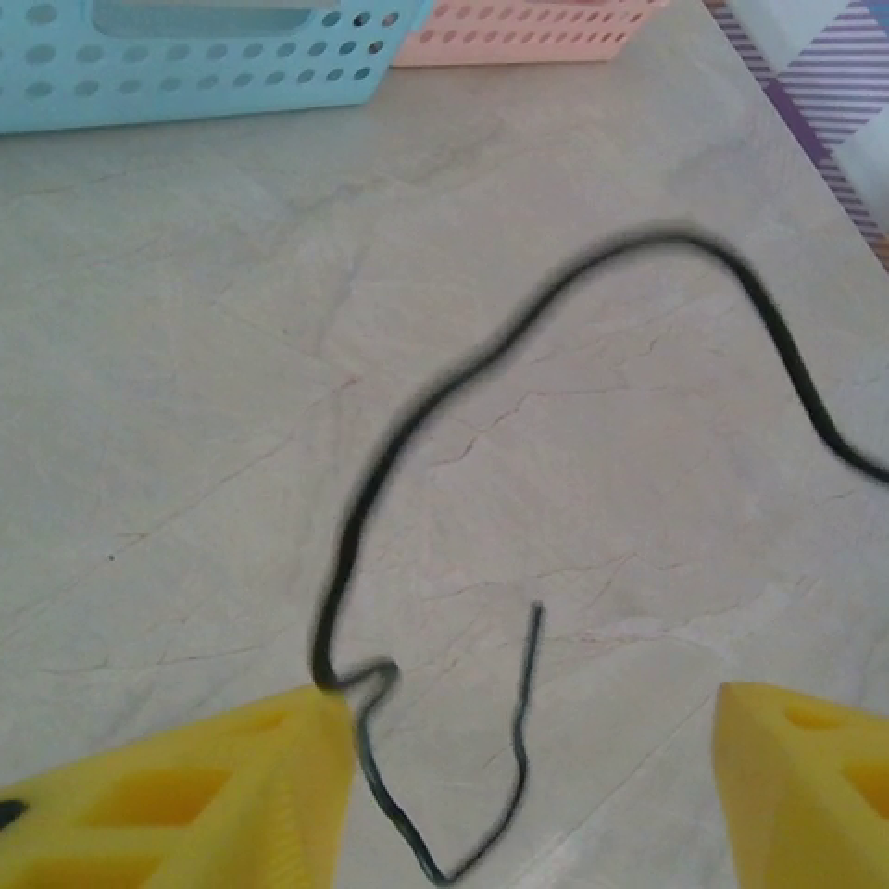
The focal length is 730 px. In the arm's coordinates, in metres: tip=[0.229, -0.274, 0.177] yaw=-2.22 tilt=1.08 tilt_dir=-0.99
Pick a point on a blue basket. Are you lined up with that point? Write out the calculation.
Blue basket: at (165, 73)
Where the gripper would land if lowered straight down: (244, 805)
Offset right in the picture ~ -0.080 m
Offset up in the picture ~ 0.231 m
Picture right, in the arm's axes = (cos(yaw), sin(yaw)) = (cos(-2.22), sin(-2.22)) = (-0.605, -0.797)
Picture up, in the arm's axes = (-sin(yaw), cos(yaw)) = (0.797, -0.605)
Move = offset right * picture right + offset up * picture up = -0.080 * (-0.605, -0.797) + 0.231 * (0.797, -0.605) = (0.233, -0.076) m
Target = tip + move = (0.229, -0.274) + (0.233, -0.076) = (0.462, -0.350) m
Length of the move = sqrt(0.233**2 + (-0.076)**2) = 0.245 m
Lined up (within 0.02 m)? 0.245 >= 0.02, so no
